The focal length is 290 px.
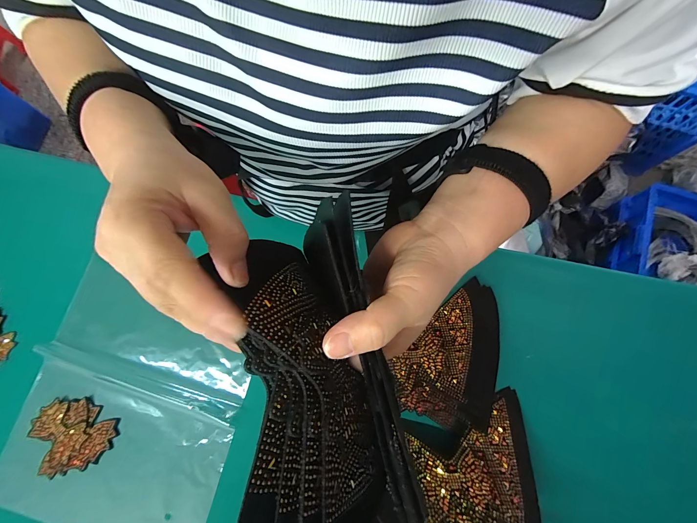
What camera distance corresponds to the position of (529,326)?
1.939 feet

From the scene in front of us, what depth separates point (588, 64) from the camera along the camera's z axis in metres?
0.167

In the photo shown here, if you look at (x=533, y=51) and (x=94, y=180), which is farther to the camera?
(x=94, y=180)

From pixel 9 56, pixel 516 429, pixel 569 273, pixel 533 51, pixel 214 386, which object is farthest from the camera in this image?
pixel 9 56

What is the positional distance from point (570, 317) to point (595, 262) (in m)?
0.743

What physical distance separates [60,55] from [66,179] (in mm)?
750

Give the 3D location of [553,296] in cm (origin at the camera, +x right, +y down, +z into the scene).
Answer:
(41.2, 7.1, 59.1)

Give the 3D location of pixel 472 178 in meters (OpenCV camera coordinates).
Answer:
(0.087, -0.058, 0.206)

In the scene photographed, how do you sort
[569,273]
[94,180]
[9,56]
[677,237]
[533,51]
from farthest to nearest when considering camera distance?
1. [9,56]
2. [677,237]
3. [94,180]
4. [569,273]
5. [533,51]

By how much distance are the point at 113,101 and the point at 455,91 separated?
0.677ft

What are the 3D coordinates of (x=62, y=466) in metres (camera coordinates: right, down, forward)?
(-0.374, 0.267, 0.383)

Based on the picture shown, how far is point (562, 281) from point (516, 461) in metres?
0.394

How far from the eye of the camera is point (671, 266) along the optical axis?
1015mm

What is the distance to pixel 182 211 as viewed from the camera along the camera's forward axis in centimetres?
15.7

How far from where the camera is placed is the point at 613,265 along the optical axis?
1031 millimetres

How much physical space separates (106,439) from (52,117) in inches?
63.32

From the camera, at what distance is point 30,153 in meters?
0.689

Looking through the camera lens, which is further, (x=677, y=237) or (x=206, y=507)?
(x=677, y=237)

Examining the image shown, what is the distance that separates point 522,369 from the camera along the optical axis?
560 millimetres

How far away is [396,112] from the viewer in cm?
17.8

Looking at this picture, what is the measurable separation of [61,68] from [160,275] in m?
0.206

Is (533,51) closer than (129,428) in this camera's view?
Yes

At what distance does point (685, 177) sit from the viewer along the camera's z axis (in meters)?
1.164
